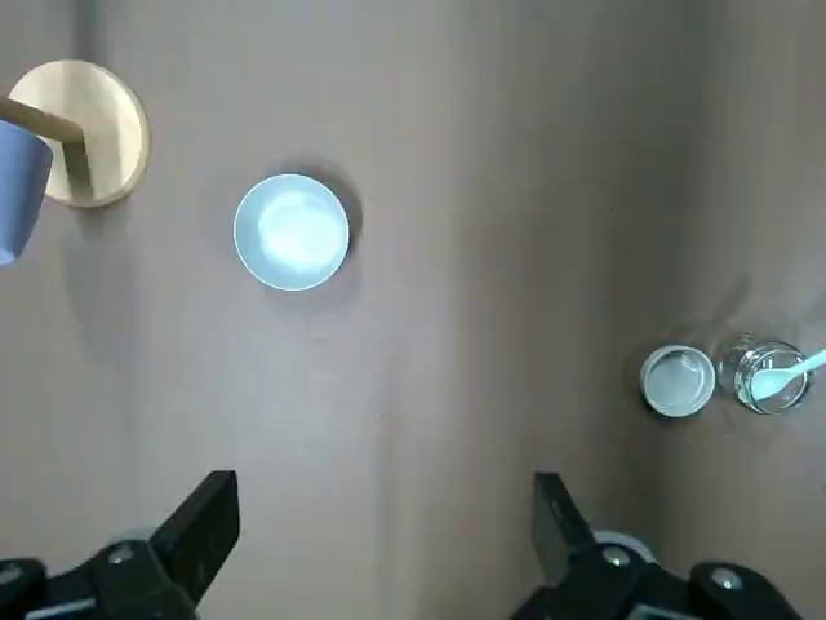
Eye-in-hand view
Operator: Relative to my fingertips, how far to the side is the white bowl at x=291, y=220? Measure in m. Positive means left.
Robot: +0.136
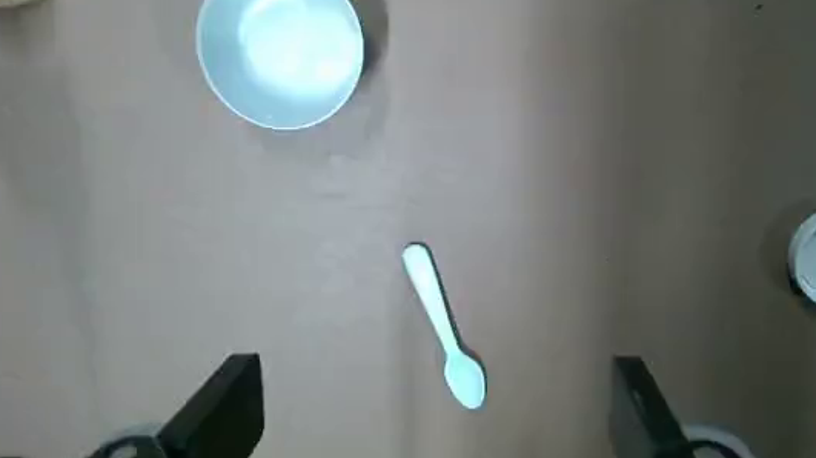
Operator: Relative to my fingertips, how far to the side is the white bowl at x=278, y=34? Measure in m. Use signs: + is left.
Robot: +0.145
